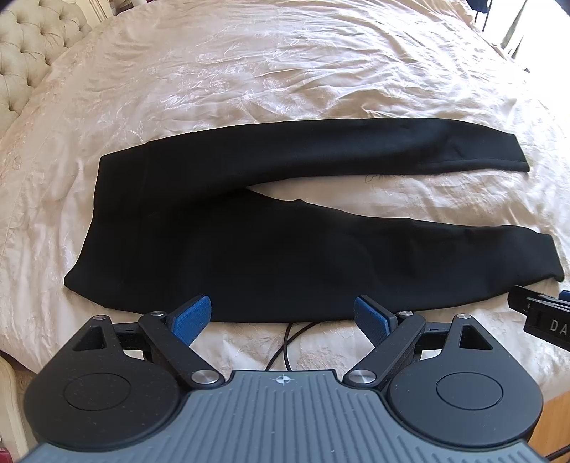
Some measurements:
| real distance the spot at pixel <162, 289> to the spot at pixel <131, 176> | 22.3 cm |
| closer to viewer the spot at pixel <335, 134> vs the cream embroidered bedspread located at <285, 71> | the spot at pixel <335, 134> |
